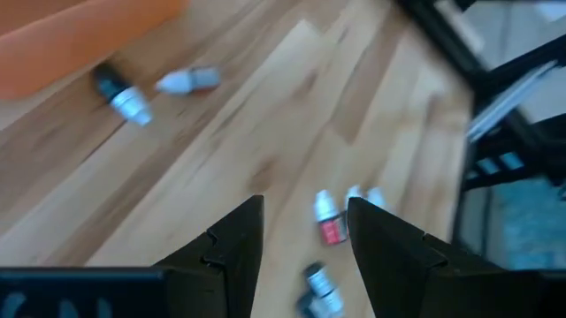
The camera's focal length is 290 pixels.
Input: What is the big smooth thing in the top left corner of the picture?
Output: It's an orange object with a rounded edge, possibly a tray or container, though only part of it is in view.
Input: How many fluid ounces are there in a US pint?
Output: There are 16 US fluid ounces in a US pint.
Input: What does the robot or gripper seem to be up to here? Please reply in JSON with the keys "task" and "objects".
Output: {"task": "probably picking up or sorting small bottles on a table", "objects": ["small bottles", "wooden table", "orange object"]}
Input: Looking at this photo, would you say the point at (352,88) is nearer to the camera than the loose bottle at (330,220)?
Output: no
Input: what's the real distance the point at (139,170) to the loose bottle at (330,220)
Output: 165 mm
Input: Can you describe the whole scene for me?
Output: A black two-jaw gripper reaches over a wooden tabletop with several small bottles scattered on it. Part of an orange object shows in the upper left corner, and a dark frame stands beyond the table on the right. The picture is rather blurry.
